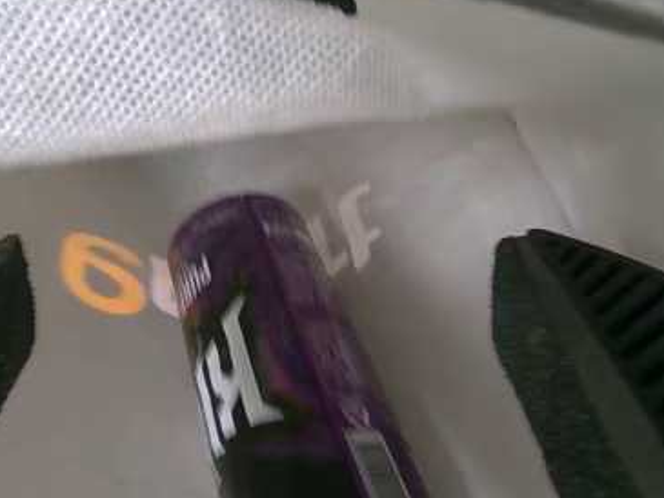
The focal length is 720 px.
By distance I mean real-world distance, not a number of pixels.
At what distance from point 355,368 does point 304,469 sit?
0.130ft

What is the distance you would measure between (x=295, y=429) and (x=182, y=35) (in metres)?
0.134

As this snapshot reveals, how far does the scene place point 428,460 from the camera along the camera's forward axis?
219 mm

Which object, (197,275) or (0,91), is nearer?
(0,91)

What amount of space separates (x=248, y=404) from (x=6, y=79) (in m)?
0.139

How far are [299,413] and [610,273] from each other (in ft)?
0.385

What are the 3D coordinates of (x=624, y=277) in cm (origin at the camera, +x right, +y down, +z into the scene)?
(3.9, 0.4, 9.7)

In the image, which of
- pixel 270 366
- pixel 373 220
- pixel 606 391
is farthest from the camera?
pixel 373 220

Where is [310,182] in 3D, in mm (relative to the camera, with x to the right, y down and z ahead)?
(-9, -28, 297)

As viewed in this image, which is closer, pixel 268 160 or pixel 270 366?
pixel 270 366

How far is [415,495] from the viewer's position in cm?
18.6

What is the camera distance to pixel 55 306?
0.266m

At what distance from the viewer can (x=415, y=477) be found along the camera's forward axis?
0.635 ft

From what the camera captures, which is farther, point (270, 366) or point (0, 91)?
point (270, 366)

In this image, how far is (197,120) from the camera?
0.092m

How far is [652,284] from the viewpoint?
95mm

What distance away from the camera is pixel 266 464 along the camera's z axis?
0.191 m

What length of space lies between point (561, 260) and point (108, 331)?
0.658 ft

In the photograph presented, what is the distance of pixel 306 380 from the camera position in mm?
205

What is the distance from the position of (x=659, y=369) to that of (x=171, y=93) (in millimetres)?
66

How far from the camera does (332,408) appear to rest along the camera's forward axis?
0.199 m

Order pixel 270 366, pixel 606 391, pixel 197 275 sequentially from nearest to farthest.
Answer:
1. pixel 606 391
2. pixel 270 366
3. pixel 197 275

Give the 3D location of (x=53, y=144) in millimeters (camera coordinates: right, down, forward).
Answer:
(-35, -13, 89)
